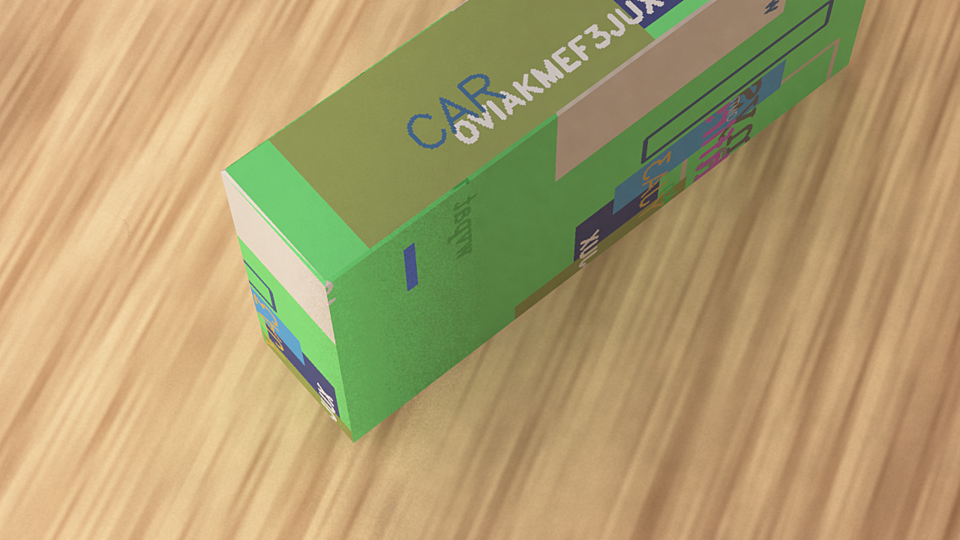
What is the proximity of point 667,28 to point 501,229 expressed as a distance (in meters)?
0.066

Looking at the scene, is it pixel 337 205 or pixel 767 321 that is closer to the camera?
pixel 337 205

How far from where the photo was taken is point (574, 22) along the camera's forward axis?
1.614 feet

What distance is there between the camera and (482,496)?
0.537 m

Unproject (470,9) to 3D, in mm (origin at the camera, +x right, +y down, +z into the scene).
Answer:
(-2, -65, 494)

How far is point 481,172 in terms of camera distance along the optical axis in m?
0.473

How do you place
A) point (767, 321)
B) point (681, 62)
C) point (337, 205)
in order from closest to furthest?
point (337, 205)
point (681, 62)
point (767, 321)

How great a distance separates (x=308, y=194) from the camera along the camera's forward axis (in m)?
0.470

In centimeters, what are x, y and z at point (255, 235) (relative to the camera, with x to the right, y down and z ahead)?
(-5.5, -0.9, 48.6)

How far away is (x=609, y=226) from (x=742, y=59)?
2.40 inches

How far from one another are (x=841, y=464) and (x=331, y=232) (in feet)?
0.542

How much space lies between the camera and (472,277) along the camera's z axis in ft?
1.695

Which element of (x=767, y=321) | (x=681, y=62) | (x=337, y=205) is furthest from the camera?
(x=767, y=321)

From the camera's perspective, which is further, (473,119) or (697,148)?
(697,148)

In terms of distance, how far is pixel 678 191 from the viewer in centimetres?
57.7

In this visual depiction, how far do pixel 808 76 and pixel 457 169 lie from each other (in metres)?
0.153

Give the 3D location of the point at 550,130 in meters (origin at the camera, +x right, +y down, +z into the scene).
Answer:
(0.017, -0.034, 0.483)

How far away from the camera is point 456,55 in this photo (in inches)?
19.21

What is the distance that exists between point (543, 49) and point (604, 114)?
24mm

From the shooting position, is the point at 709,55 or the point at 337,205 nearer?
the point at 337,205

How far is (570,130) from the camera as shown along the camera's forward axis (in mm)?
491

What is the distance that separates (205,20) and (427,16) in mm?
68

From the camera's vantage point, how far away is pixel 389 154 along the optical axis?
1.559 feet
